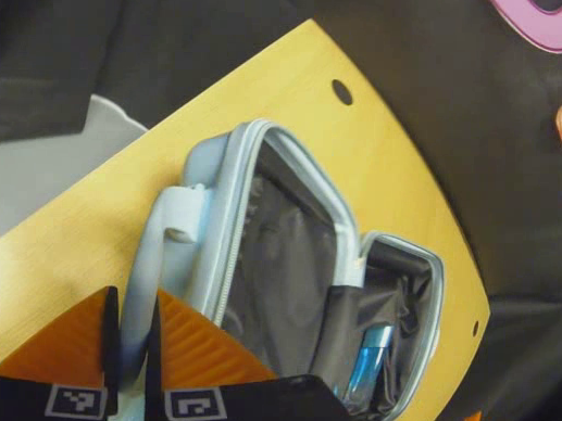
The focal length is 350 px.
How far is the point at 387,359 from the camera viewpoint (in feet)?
1.481

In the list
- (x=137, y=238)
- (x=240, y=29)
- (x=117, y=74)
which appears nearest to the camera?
(x=137, y=238)

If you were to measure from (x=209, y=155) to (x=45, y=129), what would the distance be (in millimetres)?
876

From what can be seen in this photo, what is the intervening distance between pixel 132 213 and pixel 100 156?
850 millimetres

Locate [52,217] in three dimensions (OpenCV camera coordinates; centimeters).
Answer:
(-17.0, 1.1, 22.3)

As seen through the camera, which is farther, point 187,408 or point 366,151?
point 366,151

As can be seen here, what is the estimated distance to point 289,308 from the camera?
1.024ft

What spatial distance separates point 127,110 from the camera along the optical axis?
1.008 metres

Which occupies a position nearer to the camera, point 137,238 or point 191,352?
point 191,352

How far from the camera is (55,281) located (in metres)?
0.216

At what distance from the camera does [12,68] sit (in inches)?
20.86

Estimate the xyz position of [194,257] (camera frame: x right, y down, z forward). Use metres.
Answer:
(-0.044, 0.029, 0.178)

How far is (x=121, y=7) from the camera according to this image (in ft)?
1.919

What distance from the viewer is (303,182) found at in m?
0.308

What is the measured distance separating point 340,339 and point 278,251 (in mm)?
121

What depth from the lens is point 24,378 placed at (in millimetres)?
67

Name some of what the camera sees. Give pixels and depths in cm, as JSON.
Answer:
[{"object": "blue skin care bottle", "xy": [366, 367], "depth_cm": 42.2}]

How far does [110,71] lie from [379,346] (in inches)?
39.72
